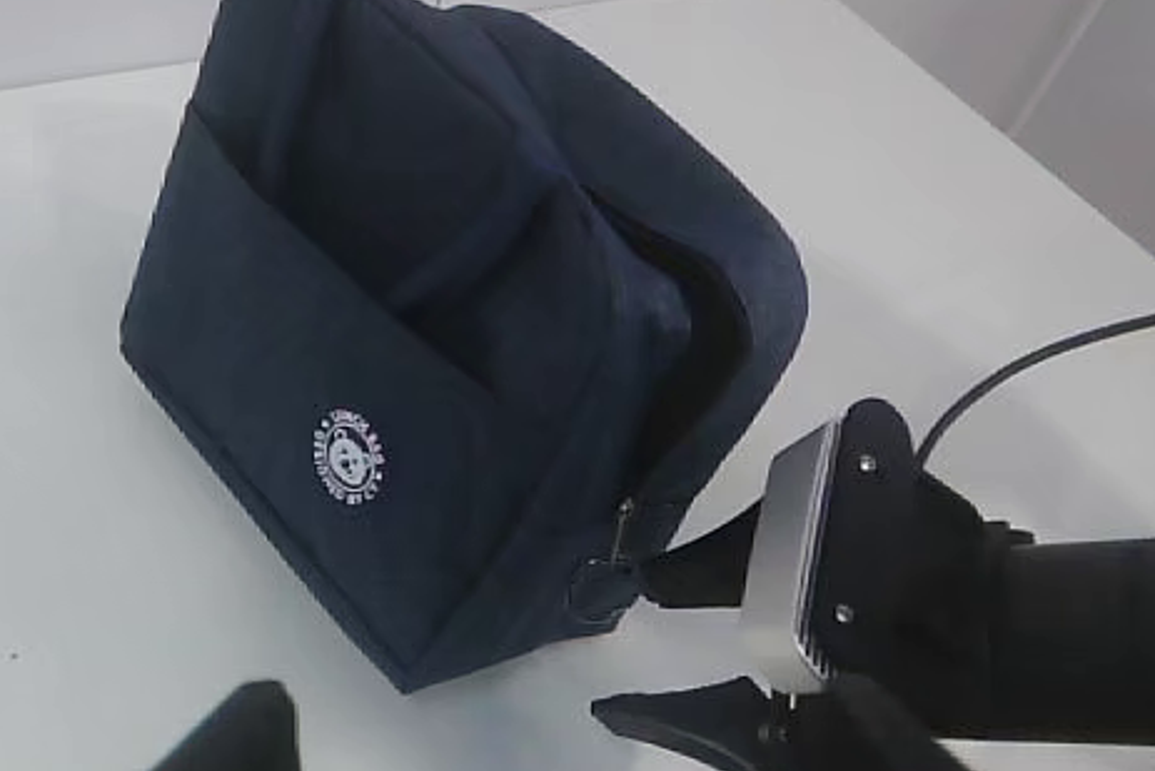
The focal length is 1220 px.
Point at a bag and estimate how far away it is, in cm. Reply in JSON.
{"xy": [462, 315], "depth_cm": 38.9}
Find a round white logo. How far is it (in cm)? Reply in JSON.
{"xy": [350, 457], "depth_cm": 42.7}
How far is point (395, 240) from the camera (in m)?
0.401
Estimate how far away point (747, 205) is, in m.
0.415
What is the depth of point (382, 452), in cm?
41.6
